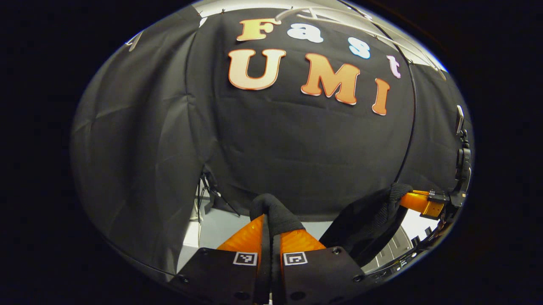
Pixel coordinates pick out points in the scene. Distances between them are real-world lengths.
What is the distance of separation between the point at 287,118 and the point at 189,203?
3.053 feet

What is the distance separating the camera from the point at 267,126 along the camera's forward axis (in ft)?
2.532

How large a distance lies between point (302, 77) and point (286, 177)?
75.6 cm

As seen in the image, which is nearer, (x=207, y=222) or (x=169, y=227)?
(x=169, y=227)

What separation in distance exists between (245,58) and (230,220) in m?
1.287

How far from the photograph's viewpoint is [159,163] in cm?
54.0

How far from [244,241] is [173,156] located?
76.6 centimetres

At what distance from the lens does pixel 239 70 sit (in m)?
0.596

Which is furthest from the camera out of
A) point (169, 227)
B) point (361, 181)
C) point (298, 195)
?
point (298, 195)

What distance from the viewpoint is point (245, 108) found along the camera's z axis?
70.9 cm

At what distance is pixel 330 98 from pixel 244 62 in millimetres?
546

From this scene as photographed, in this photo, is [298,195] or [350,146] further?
[298,195]

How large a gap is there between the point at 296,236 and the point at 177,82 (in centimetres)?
88.7

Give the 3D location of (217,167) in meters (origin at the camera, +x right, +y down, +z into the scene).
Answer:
(-0.374, 0.108, 0.915)

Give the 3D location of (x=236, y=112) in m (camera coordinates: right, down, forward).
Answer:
(-0.193, -0.274, 0.725)

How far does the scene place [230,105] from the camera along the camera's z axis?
70.3 cm

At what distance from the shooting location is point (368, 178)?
75.8 cm

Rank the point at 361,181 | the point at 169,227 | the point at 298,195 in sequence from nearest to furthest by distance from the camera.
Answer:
the point at 169,227 → the point at 361,181 → the point at 298,195

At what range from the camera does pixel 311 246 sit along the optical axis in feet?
0.249

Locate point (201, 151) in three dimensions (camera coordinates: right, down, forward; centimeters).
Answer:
(-44.6, -2.1, 80.5)

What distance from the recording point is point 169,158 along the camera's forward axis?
610mm

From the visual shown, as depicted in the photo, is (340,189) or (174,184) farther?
(340,189)

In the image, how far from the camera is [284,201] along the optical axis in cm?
109.3
